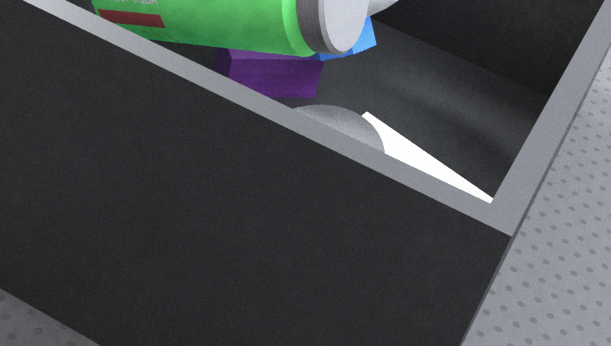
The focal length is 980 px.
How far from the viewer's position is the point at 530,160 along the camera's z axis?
0.371m

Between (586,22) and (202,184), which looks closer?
(202,184)

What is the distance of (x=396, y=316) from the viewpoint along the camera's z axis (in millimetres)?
376

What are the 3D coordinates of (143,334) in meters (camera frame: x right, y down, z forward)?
(-0.076, 0.075, 0.454)

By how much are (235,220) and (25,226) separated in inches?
4.73

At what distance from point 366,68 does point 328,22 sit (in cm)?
24.4

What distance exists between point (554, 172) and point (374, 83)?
14.0 cm

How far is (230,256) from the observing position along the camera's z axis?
40.1cm

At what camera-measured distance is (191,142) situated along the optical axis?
0.378 metres

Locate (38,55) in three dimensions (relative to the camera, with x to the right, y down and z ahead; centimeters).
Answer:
(-10.7, -4.7, 39.1)

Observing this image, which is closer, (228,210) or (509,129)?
(228,210)

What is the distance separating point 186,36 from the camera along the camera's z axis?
0.506 m

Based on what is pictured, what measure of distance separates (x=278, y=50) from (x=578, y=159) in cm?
28.8

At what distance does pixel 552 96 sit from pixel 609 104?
0.367 m

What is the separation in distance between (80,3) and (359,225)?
297mm

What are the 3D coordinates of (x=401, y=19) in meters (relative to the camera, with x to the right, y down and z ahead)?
(0.074, -0.119, 0.756)

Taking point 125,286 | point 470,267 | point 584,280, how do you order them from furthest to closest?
1. point 584,280
2. point 125,286
3. point 470,267

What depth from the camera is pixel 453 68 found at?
0.736 metres

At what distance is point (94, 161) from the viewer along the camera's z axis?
40.8 centimetres

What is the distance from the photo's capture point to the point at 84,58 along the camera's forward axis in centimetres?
38.0

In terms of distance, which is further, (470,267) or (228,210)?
(228,210)

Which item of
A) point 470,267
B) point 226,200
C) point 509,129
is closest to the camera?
point 470,267

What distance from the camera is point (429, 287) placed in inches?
14.23
